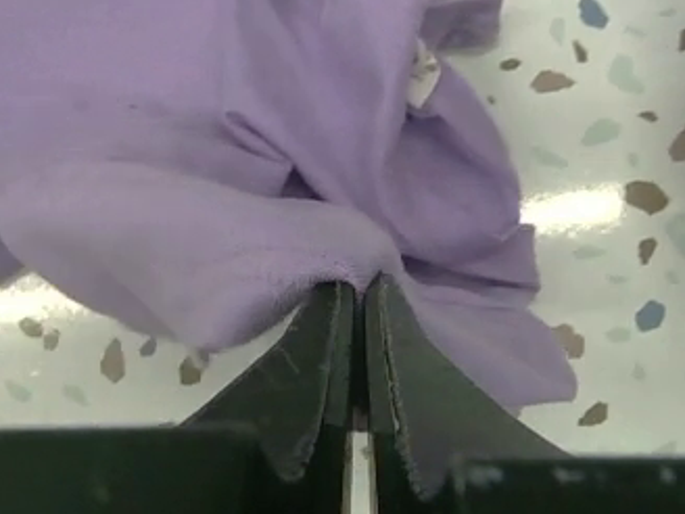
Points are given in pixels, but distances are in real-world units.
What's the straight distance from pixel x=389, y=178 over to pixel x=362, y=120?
Approx. 3.0 centimetres.
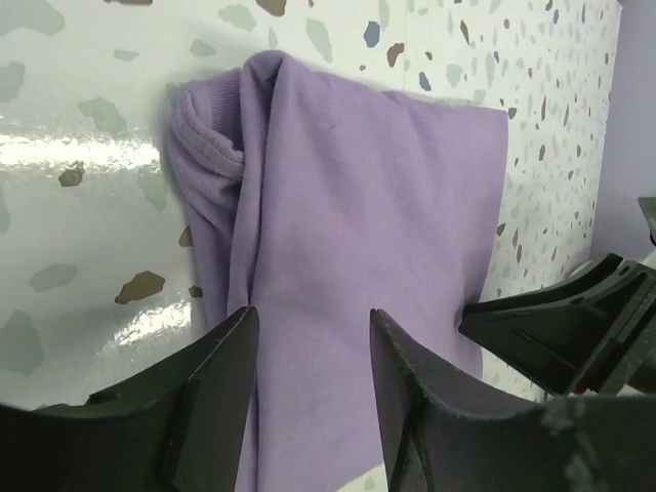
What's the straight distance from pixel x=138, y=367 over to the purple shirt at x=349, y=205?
Approx. 11.6 centimetres.
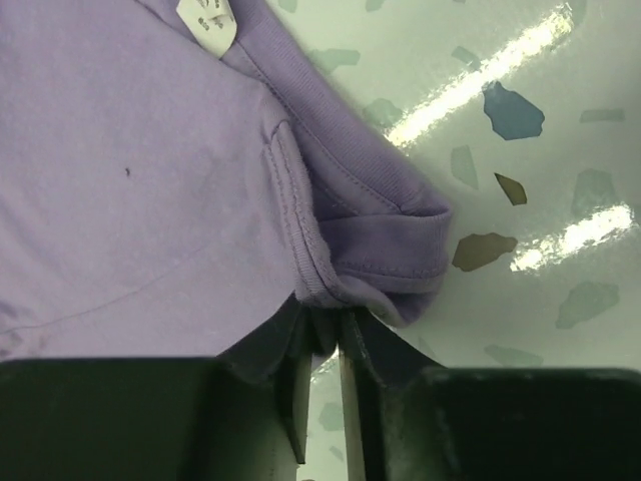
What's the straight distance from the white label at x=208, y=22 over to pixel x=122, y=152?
Approx. 6.7 centimetres.
